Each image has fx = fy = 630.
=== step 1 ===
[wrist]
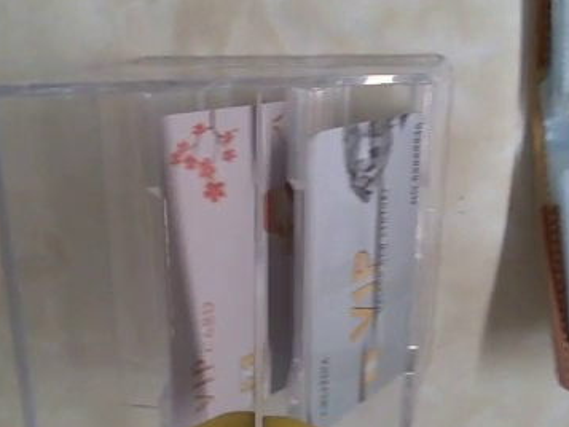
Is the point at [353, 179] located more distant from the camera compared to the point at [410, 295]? No
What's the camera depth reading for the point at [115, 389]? ~8.6 inches
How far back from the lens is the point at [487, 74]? ~7.6 inches
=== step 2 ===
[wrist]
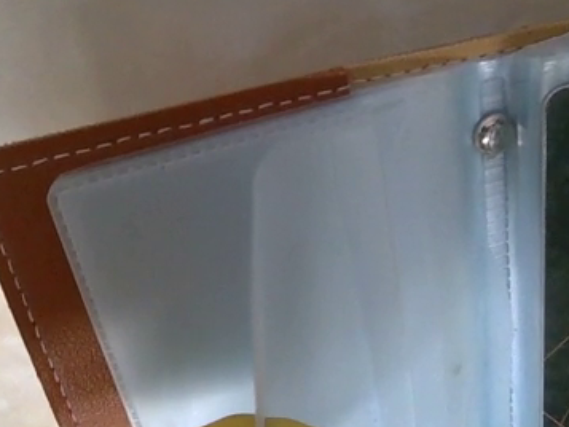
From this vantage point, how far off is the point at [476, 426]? ~5.1 inches
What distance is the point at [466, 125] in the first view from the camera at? ~7.8 inches
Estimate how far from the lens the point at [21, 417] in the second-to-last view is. ~8.7 inches
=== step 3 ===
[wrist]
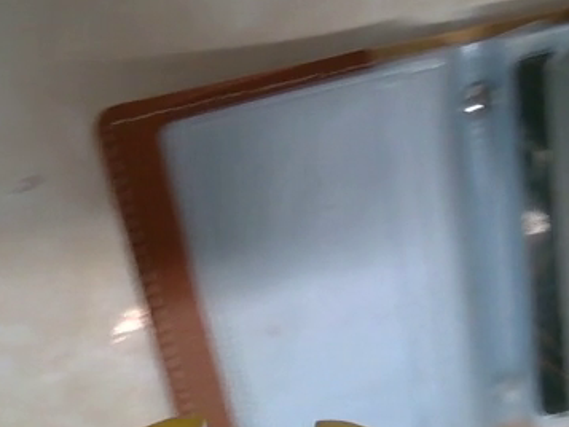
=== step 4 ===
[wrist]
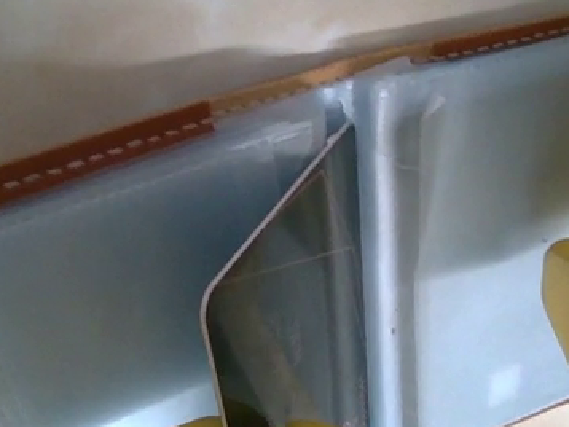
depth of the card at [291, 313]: ~3.7 inches
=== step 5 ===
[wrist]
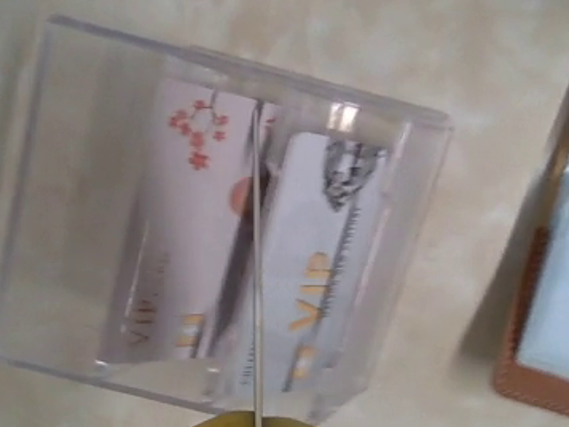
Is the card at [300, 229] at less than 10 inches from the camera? Yes
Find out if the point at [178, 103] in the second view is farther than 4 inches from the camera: Yes
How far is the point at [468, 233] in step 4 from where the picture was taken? ~4.7 inches
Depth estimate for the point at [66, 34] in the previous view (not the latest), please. ~3.6 inches
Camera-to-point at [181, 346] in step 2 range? ~4.3 inches
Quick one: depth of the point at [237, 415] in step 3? ~6.1 inches
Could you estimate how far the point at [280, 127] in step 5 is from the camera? ~7.6 inches
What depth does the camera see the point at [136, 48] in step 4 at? ~3.8 inches
